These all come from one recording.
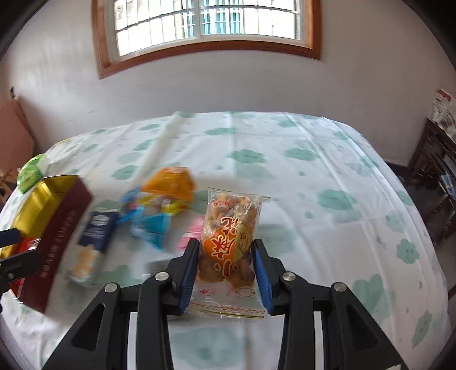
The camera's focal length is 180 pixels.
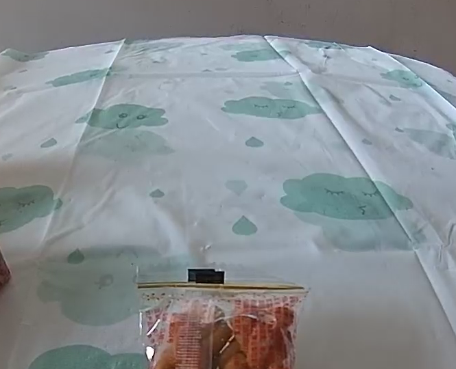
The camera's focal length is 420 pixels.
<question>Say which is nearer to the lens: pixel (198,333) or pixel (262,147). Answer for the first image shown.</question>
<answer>Pixel (198,333).</answer>
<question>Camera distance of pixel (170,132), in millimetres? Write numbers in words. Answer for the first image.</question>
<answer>Three hundred eighty-one millimetres.</answer>
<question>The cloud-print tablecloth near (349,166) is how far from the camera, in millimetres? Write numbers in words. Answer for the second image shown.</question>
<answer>Two hundred fifty millimetres.</answer>
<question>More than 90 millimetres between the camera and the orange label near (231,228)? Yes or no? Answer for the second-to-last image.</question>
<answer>Yes.</answer>
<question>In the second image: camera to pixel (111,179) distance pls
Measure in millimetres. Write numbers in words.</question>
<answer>Two hundred twenty-eight millimetres.</answer>
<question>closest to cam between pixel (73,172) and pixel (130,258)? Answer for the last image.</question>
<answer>Pixel (130,258).</answer>
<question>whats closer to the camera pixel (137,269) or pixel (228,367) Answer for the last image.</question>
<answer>Pixel (228,367).</answer>
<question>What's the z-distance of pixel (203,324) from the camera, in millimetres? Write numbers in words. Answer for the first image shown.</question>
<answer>One hundred twenty-six millimetres.</answer>
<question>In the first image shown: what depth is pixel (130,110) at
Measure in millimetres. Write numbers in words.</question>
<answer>One thousand forty-three millimetres.</answer>
